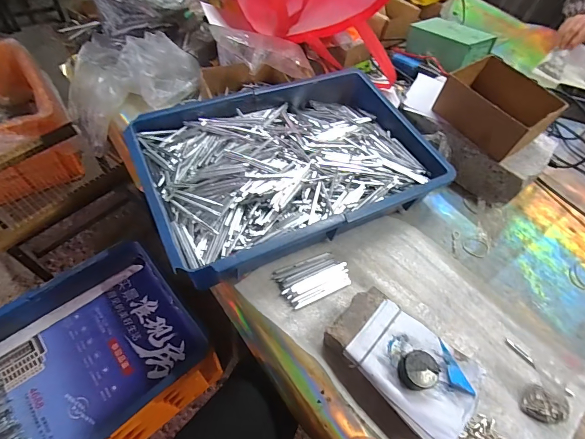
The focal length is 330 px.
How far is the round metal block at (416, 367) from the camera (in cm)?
37.0
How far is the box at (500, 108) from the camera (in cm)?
55.2
